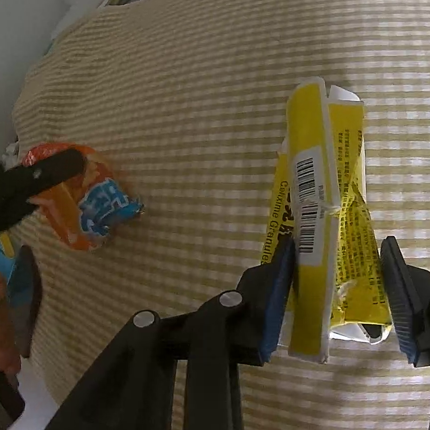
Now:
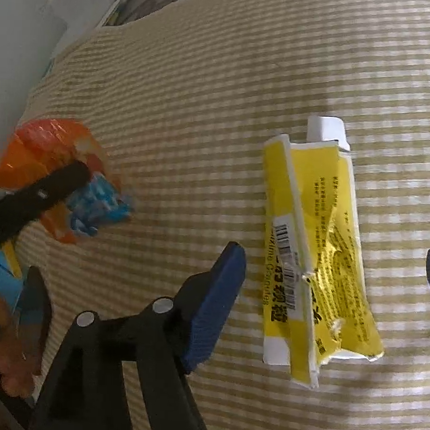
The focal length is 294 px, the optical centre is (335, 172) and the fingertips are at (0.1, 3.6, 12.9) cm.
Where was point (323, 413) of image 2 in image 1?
[315, 401]
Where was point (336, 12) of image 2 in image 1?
out of view
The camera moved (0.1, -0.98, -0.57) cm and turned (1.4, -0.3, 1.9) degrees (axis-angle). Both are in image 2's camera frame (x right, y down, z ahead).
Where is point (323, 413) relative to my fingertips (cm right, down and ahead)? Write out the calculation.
Match in image 1: (315, 401)
Lens distortion: too large to triangulate
Depth by eye ≈ 12.8 cm
Right of the camera ≈ -0.7 cm
Down from the camera ≈ 14.0 cm
From the fingertips = (right, down, depth) - fingertips = (-0.7, 14.0, 12.8) - (0.1, 3.6, 12.9) = (-0.8, 10.4, -0.1) cm
Would the fingertips close on that exact spot? no
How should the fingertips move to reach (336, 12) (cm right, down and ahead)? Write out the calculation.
Match in image 1: out of view, so can't triangulate
Depth by eye ≈ 22.7 cm
Right of the camera ≈ 0.1 cm
Down from the camera ≈ -13.9 cm
From the fingertips = (right, down, depth) - fingertips = (0.1, -13.9, 22.7) - (0.1, 3.6, 12.9) = (0.0, -17.5, 9.8) cm
Would the fingertips close on that exact spot? no
